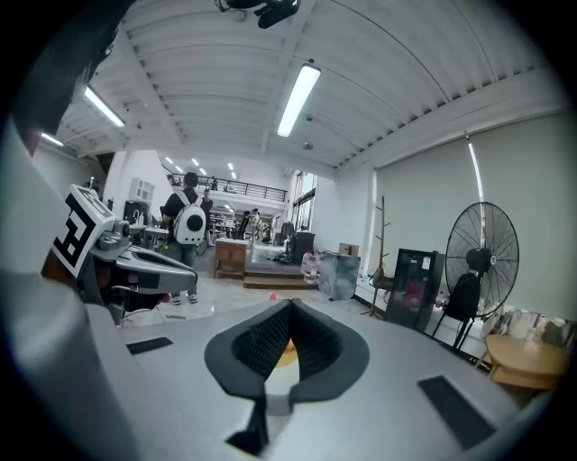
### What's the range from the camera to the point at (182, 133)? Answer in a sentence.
It's 7 feet away.

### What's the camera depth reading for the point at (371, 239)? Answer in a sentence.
It's about 8 feet away.

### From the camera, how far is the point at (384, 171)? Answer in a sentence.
The camera is 7 feet from the point at (384, 171).

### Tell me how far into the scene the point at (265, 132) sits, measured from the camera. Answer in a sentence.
The point at (265, 132) sits about 7 feet away.

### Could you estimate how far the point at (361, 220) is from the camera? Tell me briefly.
Looks like 8 feet.

